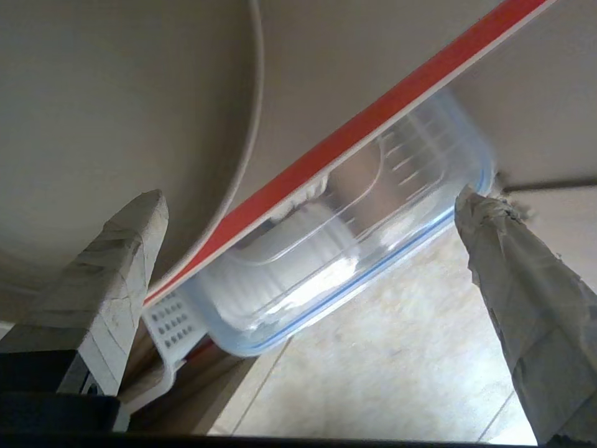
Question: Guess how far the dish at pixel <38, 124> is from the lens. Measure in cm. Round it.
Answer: 18

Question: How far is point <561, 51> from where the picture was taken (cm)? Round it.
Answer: 22

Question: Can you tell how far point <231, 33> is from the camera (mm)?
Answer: 153

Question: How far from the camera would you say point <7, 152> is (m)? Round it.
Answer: 0.18

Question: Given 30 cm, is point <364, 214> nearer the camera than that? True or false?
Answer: False

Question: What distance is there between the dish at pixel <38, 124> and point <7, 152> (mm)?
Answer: 21

